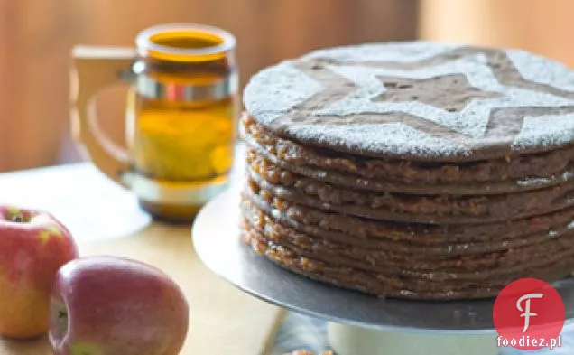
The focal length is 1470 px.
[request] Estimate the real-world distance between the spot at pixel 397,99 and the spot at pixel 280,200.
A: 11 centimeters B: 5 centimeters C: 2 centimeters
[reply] A: 11 centimeters
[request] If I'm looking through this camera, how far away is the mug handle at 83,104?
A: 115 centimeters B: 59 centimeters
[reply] A: 115 centimeters
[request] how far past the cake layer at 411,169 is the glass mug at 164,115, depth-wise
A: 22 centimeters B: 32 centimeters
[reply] A: 22 centimeters
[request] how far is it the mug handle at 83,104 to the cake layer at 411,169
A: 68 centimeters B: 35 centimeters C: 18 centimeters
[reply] B: 35 centimeters
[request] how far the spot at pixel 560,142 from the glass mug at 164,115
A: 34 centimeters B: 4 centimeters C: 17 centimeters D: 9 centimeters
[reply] A: 34 centimeters
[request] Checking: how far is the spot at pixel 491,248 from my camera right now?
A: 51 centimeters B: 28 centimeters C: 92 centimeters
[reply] C: 92 centimeters
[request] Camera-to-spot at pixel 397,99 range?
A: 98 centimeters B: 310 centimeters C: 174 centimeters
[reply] A: 98 centimeters
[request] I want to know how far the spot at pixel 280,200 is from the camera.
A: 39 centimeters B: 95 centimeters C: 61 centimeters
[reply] B: 95 centimeters
